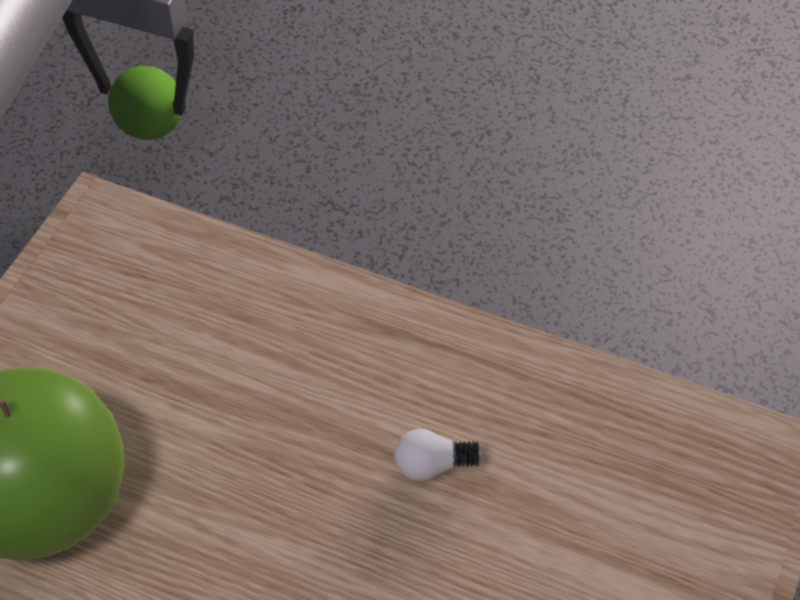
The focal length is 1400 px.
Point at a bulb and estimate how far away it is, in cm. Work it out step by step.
Position in the image: (433, 454)
Edges: (395, 455), (480, 455)
Apparent size = 480 - 395 = 85 px
Real size ~ 3.7 cm
Distance = focal length * real size / apparent size = 1400 * 3.7 / 85 = 60.9 cm
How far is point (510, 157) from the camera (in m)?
1.647
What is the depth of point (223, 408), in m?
0.633
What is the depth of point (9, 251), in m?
1.551
